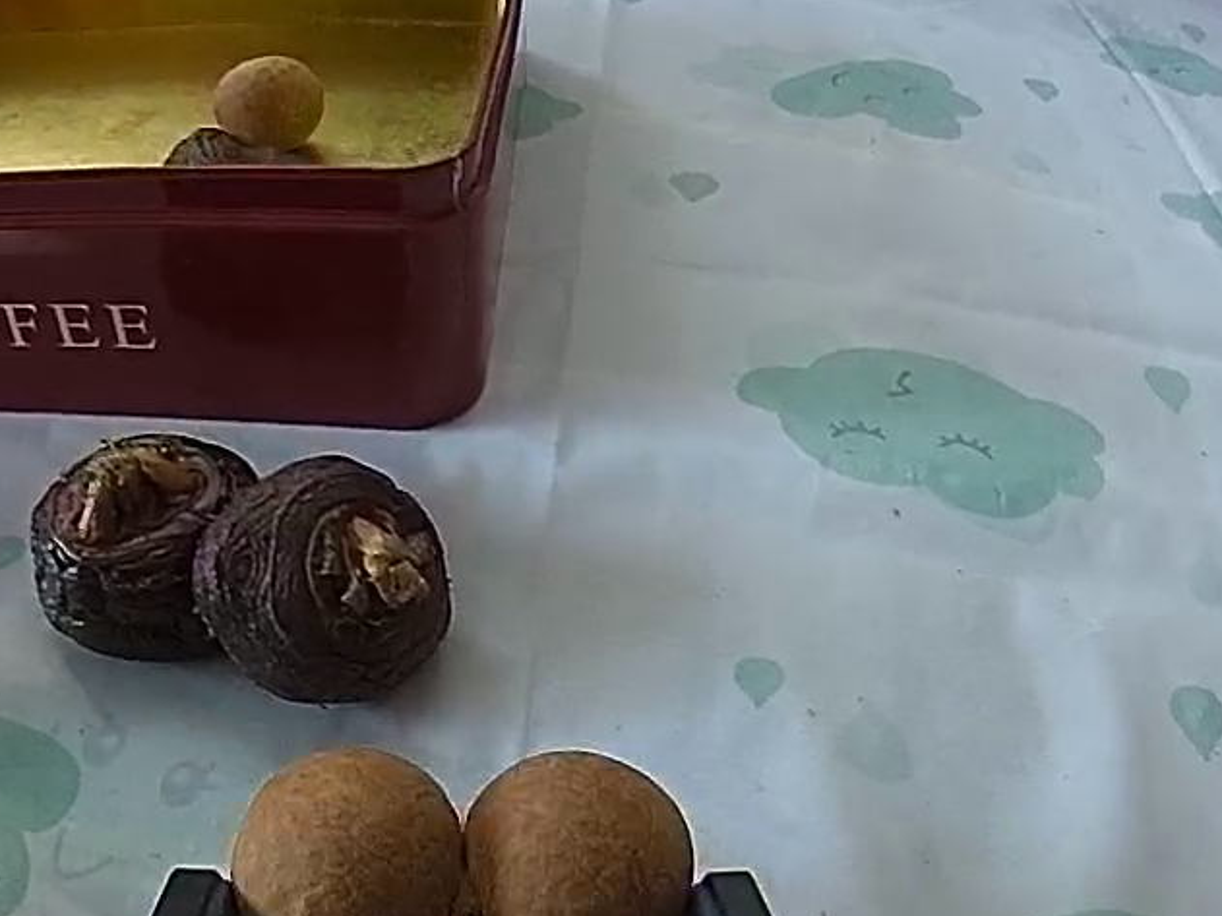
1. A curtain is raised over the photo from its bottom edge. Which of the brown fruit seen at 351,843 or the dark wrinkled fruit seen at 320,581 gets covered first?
the brown fruit
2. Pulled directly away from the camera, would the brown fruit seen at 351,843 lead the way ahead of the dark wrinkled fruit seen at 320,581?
no
